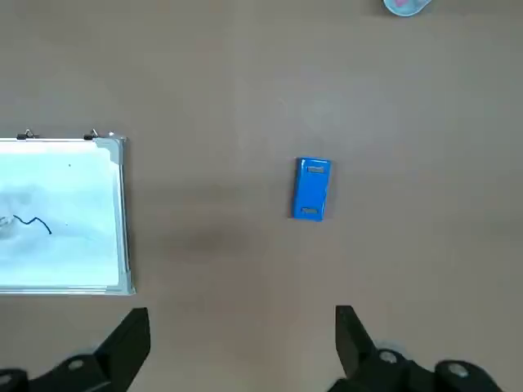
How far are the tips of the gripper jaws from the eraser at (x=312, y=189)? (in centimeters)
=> 41.0 centimeters
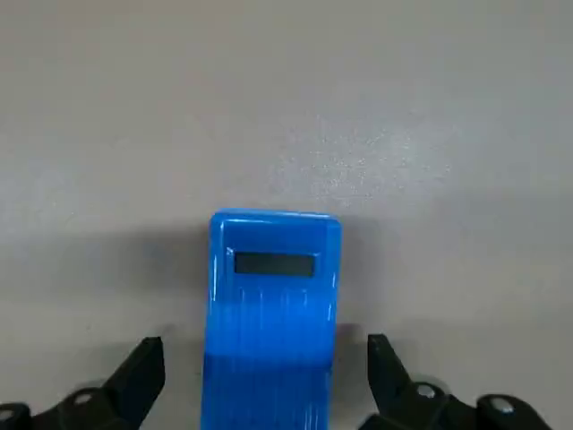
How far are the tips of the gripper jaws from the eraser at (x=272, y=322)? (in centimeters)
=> 2.9 centimeters
